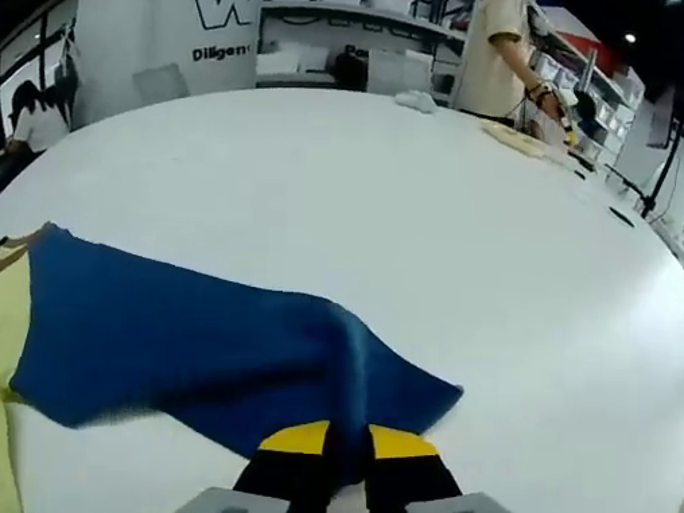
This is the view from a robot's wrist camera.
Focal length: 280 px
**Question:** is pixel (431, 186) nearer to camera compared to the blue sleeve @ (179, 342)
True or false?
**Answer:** False.

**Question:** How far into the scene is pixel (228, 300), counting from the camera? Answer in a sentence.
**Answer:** Seen from the camera, pixel (228, 300) lies at a depth of 15.5cm.

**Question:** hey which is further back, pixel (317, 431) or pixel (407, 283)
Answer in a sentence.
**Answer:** Checking pixel (317, 431) against pixel (407, 283), the farther from the camera turns out to be pixel (407, 283).

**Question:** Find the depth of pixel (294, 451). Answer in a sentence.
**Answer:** Relative to the camera, pixel (294, 451) sits at a depth of 7.3cm.

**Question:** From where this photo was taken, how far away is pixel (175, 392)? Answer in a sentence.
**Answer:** From where the picture was taken, pixel (175, 392) is about 11.2cm away.

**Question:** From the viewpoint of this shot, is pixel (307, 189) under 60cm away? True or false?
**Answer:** True.

